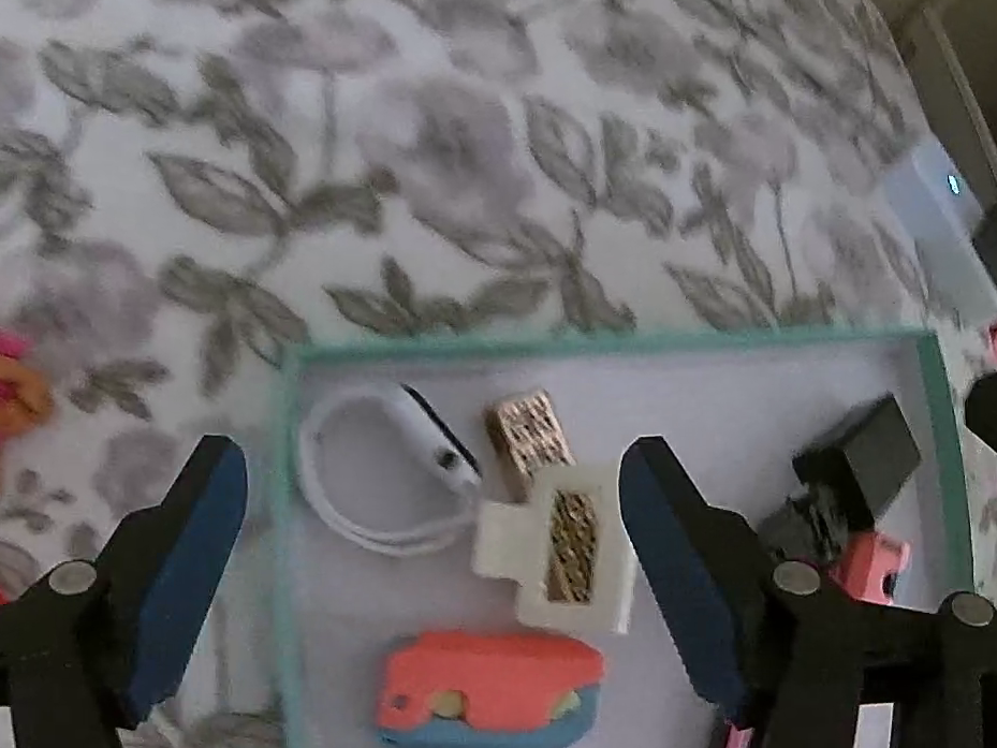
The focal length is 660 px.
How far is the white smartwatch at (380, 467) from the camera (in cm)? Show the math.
Actual size ≈ 6.0 cm
Edges: (322, 400), (448, 546)
Size in the image = √((448 − 322)² + (546 − 400)²) = 193 px
Depth = focal length × actual size / size in the image = 660 × 6.0 / 193 = 20.5 cm
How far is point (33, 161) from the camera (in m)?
0.236
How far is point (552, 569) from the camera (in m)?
0.182
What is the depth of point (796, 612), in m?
0.064
